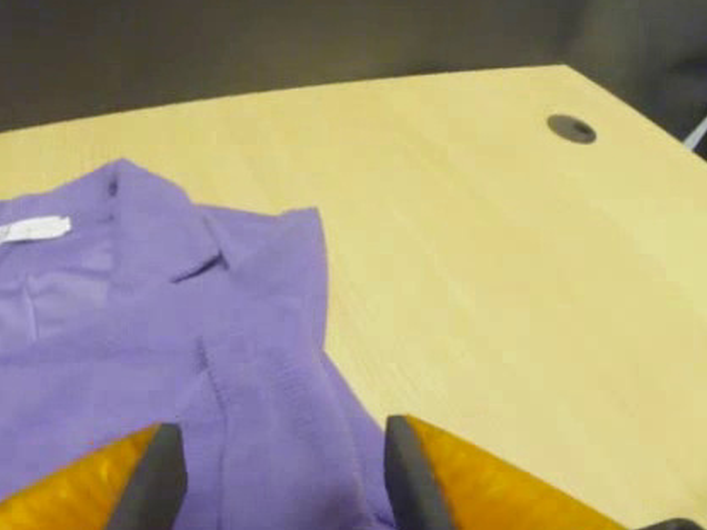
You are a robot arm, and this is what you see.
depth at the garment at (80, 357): 0.24 metres
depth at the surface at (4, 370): 0.23 metres
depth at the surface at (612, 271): 0.37 metres
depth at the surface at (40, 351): 0.24 metres
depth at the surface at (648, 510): 0.23 metres
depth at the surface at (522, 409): 0.28 metres
